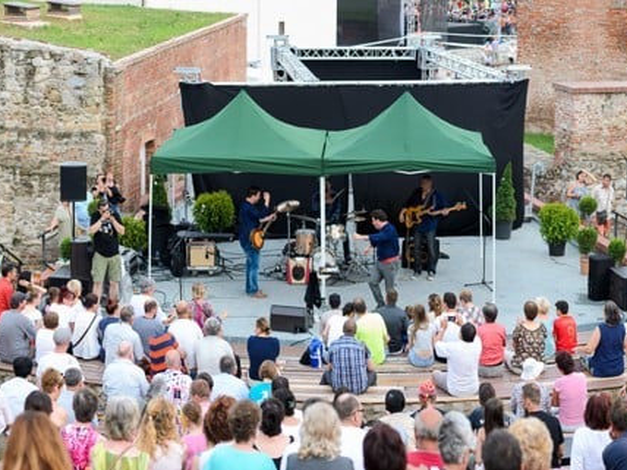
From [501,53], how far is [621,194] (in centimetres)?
1126

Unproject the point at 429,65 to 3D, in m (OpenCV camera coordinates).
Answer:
(1.96, -2.86, 31.42)

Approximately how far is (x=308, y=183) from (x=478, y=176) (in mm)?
2334

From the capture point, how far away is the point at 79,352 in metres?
18.4

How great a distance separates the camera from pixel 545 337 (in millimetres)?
17895

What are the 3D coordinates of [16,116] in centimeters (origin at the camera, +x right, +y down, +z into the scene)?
(-453, -181, 2841)

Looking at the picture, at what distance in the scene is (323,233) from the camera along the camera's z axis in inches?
832

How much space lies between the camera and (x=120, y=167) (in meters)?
28.5

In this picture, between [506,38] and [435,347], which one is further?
[506,38]

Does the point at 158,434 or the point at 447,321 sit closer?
the point at 158,434

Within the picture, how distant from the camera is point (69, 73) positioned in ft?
91.9

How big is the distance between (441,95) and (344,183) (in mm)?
1781

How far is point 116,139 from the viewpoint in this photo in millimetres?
28225

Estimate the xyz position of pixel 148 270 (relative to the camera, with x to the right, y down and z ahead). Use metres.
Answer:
(-1.94, 0.41, 21.92)

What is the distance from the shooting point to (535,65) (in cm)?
3679

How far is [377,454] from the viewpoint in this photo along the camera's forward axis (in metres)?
10.1

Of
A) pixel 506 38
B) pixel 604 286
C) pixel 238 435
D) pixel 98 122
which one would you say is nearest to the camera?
pixel 238 435

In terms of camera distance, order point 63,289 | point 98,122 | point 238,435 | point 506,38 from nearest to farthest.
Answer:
1. point 238,435
2. point 63,289
3. point 98,122
4. point 506,38

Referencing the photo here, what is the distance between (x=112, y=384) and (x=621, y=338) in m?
5.19

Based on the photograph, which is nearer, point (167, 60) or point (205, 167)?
point (205, 167)

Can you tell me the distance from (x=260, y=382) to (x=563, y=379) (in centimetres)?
241

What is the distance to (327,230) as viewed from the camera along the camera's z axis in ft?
76.7

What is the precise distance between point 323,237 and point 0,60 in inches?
357
